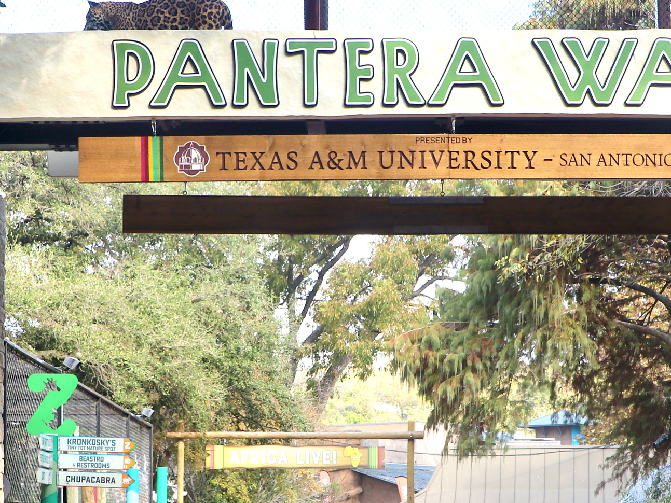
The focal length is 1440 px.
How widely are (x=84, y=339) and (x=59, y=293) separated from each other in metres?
1.03

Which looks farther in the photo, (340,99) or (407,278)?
(407,278)

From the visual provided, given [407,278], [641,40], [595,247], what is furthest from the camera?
[407,278]

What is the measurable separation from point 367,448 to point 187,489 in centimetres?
1047

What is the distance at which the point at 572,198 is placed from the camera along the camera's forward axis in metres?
11.2

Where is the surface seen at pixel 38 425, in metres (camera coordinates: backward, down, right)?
(-12.97, 1.58, -2.69)

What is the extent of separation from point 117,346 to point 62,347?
111 cm

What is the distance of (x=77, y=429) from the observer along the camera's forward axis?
16.3 metres

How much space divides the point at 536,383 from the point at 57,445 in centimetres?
1756

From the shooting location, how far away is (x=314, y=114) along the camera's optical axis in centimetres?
1025

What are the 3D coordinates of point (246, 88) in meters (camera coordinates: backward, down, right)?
(-10.28, -1.14, -0.63)

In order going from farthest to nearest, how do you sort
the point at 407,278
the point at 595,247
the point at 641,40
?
the point at 407,278, the point at 595,247, the point at 641,40

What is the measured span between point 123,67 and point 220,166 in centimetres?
98

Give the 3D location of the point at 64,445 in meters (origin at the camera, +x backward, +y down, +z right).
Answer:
(-14.67, 1.99, -2.77)

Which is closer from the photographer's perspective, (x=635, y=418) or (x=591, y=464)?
(x=635, y=418)

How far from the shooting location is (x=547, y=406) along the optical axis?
3823 cm

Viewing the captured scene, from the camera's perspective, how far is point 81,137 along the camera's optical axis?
10.8 metres

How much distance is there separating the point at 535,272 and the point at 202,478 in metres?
16.0

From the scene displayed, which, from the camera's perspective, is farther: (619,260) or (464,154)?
(619,260)

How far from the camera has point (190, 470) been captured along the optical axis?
38.1m

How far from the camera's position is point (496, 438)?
3262cm

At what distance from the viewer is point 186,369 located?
30.2m

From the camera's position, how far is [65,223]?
100 feet
